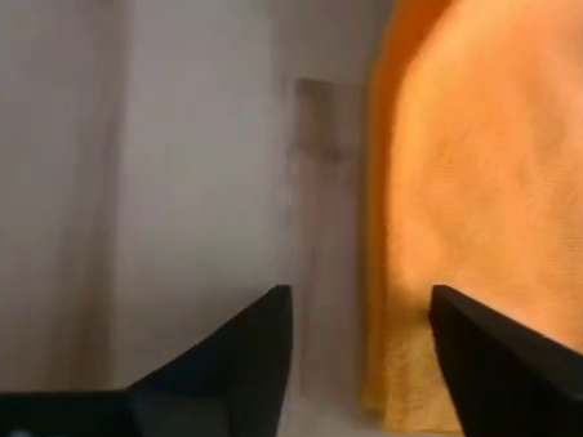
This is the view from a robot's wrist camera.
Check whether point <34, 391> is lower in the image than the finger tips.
yes

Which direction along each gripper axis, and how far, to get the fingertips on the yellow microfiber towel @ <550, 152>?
2.4 in right, 1.3 in up and 1.6 in forward

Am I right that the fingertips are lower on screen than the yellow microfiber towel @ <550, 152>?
yes

